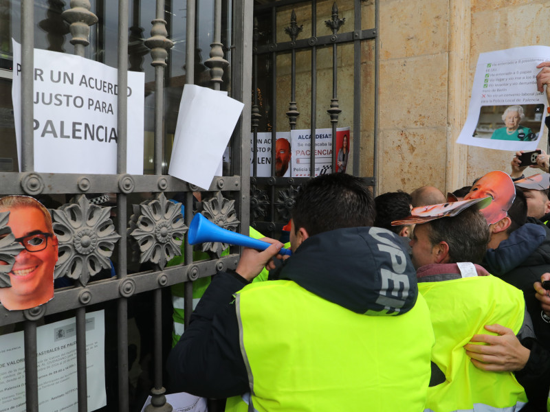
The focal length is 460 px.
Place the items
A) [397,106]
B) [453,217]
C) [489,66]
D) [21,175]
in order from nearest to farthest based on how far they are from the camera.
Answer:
1. [21,175]
2. [453,217]
3. [489,66]
4. [397,106]

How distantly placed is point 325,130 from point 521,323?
2.17 metres

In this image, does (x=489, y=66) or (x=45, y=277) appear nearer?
(x=45, y=277)

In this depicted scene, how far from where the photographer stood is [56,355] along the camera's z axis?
66.0 inches

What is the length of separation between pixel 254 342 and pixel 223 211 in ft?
2.81

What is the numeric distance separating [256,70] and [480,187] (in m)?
2.15

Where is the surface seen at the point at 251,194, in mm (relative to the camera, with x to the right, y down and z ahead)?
(-196, -94, 3779)

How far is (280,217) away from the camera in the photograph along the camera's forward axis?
376 cm

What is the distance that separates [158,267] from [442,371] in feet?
4.16

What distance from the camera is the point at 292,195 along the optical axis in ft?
11.9

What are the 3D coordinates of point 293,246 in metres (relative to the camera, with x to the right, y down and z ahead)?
(0.08, 0.17, 1.91)

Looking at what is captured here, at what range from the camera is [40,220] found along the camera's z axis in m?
1.46

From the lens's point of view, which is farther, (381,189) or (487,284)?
(381,189)

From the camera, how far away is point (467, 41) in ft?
12.6

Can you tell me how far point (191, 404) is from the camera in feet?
7.11

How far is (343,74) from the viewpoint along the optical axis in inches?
152

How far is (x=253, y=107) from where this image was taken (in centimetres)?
370

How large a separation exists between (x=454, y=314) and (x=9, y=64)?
213 centimetres

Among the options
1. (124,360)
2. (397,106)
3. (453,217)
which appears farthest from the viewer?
(397,106)

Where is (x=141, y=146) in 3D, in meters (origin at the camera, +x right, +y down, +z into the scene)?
(-0.53, -0.24, 1.84)

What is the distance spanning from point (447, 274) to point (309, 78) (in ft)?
8.17

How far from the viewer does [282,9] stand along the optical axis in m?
3.96

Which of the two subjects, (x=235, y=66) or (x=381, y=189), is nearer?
(x=235, y=66)
